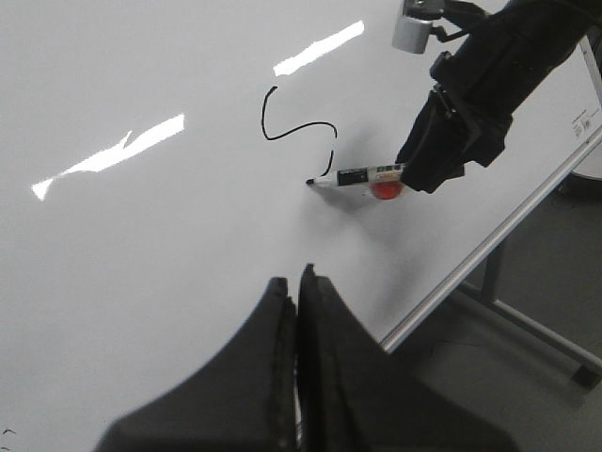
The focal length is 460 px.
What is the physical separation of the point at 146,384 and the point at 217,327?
0.07 m

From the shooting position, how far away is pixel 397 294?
1.601 feet

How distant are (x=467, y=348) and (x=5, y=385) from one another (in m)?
1.18

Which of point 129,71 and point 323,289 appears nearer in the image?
point 323,289

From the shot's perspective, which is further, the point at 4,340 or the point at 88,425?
the point at 88,425

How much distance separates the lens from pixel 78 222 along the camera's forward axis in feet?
1.10

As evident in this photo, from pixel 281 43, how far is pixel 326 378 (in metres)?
0.39

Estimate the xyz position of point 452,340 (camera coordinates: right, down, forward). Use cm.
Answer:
(41.7, 37.3, 128.1)

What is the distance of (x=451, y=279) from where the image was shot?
1.724 feet

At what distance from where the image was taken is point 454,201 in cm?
53.2

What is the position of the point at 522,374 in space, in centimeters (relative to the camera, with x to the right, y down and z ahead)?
(55.8, 42.8, 117.7)

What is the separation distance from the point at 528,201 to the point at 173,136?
18.41 inches

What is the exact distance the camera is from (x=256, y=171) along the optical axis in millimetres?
410

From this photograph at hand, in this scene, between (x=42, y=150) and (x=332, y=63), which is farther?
(x=332, y=63)

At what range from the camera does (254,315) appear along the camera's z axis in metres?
0.10

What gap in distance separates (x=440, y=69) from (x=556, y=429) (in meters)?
1.06

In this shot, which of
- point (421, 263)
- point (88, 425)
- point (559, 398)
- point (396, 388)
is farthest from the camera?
point (559, 398)

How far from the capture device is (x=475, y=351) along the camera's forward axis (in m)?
1.24

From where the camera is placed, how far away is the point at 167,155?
0.37 meters

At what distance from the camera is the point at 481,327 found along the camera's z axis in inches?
51.21

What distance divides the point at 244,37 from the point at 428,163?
0.638 ft

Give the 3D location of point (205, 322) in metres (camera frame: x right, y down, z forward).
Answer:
(-0.079, 0.097, 0.381)

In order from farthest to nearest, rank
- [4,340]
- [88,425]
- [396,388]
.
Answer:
[88,425]
[4,340]
[396,388]
